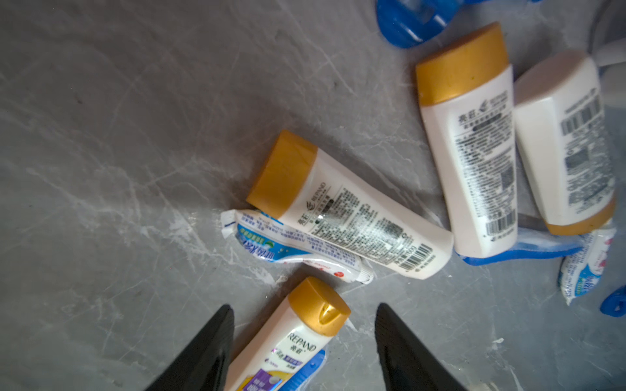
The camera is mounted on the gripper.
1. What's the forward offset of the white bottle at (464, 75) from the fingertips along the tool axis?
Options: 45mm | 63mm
45mm
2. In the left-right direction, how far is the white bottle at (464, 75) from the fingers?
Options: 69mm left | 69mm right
69mm right
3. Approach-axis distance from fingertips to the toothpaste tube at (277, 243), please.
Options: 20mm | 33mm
33mm
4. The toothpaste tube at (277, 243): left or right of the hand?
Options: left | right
left
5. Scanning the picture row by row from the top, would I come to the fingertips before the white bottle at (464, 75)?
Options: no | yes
no
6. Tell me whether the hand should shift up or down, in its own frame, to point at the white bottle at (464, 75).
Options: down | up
up
